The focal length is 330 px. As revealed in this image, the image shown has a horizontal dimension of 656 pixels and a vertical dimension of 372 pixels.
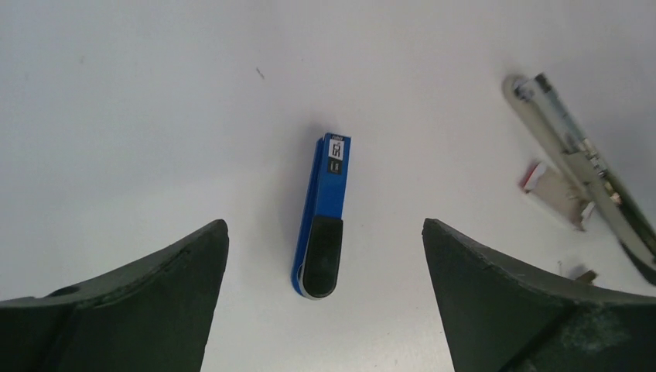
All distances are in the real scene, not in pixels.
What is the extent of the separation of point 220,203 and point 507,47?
369mm

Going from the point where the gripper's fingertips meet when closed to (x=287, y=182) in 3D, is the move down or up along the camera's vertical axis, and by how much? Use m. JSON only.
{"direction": "up", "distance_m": 0.023}

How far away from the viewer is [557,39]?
1.328ft

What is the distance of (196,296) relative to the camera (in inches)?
4.41

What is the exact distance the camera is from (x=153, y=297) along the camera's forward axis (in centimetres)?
8.6

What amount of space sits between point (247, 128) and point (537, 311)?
298 mm

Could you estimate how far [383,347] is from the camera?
315 mm

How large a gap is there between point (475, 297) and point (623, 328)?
0.049 meters

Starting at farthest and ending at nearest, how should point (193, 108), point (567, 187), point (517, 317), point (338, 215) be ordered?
point (567, 187) → point (193, 108) → point (338, 215) → point (517, 317)

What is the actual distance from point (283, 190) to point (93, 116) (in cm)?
18.7

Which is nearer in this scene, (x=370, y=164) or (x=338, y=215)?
(x=338, y=215)

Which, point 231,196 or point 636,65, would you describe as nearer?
point 231,196

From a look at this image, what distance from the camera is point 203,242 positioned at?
0.119 m

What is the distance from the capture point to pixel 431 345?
1.058 ft

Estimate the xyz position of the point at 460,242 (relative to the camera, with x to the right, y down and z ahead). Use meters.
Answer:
(0.043, 0.018, 0.111)

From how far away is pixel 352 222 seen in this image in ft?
1.078

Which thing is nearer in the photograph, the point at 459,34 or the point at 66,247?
the point at 66,247

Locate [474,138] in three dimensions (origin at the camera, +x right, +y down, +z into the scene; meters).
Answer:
(0.158, -0.055, 0.365)

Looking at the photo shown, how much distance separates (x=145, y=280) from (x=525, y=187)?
38.1 cm

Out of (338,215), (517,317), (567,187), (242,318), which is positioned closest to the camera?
(517,317)

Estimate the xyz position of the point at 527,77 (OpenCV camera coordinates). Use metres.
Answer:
(0.232, -0.130, 0.389)

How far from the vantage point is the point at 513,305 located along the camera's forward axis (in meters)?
0.078

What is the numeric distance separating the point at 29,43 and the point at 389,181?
36.2 cm

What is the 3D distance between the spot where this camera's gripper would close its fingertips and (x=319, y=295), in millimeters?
125

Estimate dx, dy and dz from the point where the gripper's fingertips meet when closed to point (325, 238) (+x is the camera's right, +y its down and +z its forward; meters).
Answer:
(-0.002, 0.022, 0.117)

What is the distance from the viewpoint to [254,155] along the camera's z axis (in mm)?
323

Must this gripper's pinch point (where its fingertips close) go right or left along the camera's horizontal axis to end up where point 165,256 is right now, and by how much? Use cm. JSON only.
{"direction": "left", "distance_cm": 4.8}
